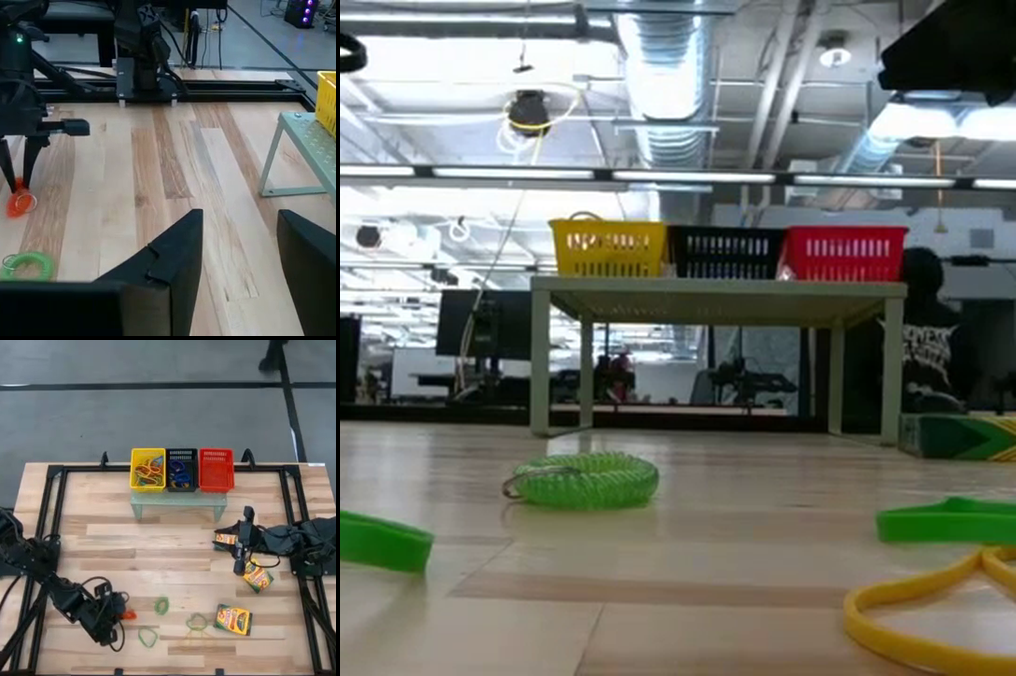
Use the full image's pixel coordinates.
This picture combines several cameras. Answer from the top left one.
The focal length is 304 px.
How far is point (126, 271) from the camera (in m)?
0.063
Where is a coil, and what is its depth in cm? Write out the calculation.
Location: (20, 202)
Endpoints: (16, 218), (27, 187)
Size in the image = √((27 − 16)² + (218 − 187)²) = 33 px
Real size ≈ 4.5 cm
Distance from the camera = focal length × real size ÷ size in the image = 304 × 4.5 ÷ 33 = 41.5 cm
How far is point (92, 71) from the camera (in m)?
0.721
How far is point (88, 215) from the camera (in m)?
0.401
